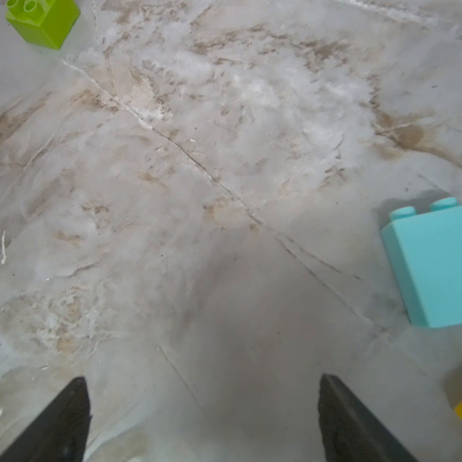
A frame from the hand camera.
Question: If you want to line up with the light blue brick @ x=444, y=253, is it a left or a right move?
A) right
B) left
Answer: A) right

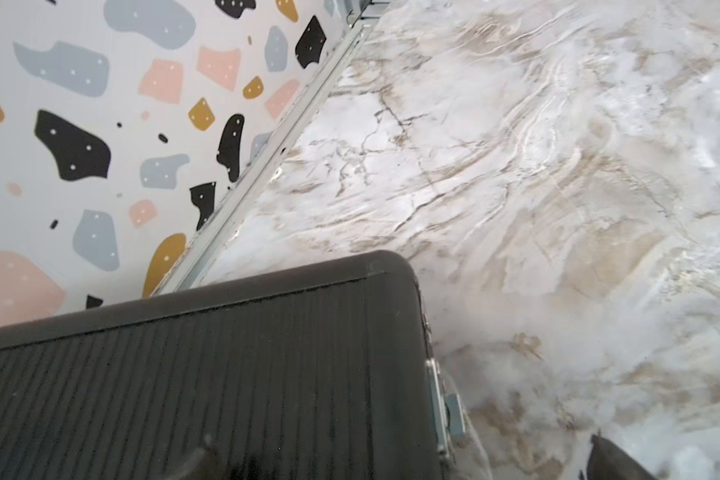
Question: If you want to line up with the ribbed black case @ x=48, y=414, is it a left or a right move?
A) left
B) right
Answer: A) left

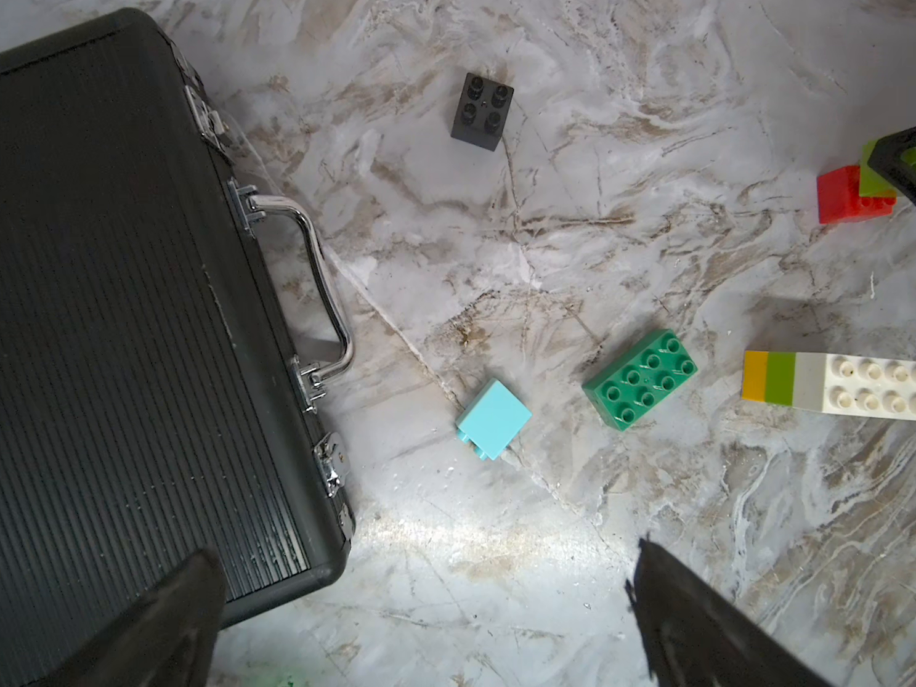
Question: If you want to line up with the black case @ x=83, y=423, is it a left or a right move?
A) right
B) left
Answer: B) left

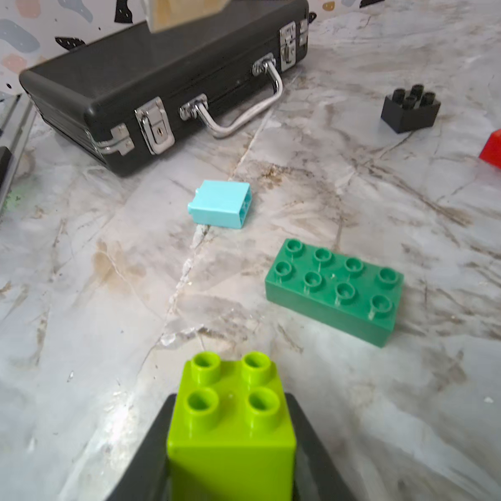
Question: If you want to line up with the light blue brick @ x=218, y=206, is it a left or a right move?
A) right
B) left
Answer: B) left

